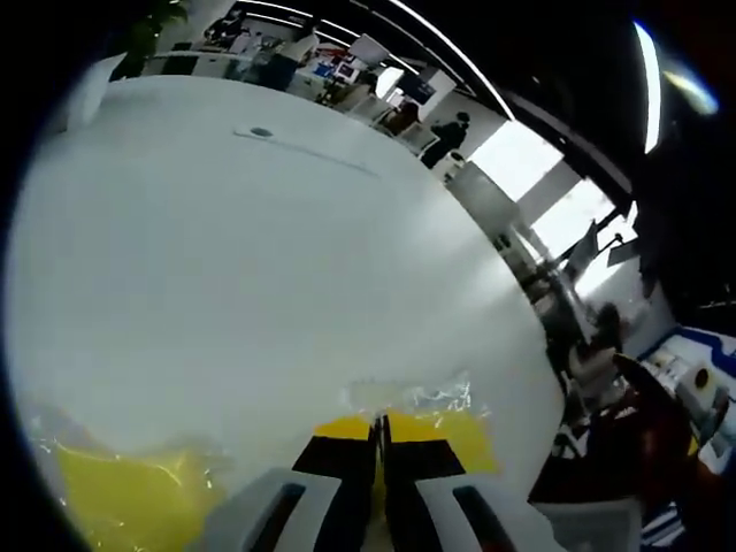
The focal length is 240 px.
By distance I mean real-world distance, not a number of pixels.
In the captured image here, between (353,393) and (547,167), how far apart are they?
5.404 meters

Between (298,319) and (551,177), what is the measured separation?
5.292 metres

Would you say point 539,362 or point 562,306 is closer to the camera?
point 539,362

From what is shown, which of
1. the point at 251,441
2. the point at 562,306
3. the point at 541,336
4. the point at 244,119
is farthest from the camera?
the point at 562,306

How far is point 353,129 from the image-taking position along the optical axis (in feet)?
2.053

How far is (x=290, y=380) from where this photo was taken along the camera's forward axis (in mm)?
131

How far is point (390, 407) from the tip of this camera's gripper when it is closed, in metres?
0.039

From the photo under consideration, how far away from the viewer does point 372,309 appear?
207 mm

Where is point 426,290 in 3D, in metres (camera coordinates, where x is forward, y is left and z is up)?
(0.278, -0.052, 0.012)

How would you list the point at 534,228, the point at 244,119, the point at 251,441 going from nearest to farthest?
the point at 251,441
the point at 244,119
the point at 534,228

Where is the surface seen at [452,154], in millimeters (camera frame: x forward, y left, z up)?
(3638, -1273, 2610)

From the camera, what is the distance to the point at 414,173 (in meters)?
0.658

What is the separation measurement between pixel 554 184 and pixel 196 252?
526.6 cm

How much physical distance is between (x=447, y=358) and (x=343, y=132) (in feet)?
1.989

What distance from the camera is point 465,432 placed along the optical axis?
0.175m

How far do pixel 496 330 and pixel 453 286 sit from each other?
0.098 metres

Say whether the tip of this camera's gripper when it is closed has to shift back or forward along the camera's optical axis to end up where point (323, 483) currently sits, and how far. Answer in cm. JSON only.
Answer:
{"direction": "back", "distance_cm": 7.0}

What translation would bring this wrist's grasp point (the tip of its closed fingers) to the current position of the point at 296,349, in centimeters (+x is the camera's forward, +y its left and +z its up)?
(2.0, 5.1, 2.0)

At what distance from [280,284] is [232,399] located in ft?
0.291

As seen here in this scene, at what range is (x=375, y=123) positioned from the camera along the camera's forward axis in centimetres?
223.5

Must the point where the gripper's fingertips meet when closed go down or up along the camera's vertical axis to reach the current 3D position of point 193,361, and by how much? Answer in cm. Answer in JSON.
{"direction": "up", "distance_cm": 1.8}

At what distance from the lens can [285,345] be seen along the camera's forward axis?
141 mm

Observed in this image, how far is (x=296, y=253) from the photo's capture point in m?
0.191

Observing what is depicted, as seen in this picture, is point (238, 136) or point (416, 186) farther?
point (416, 186)

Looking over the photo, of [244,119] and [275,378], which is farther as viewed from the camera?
[244,119]

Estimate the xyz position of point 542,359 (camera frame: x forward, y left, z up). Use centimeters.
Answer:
(42.3, -34.0, -12.3)

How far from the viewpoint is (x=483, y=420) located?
20.8 cm
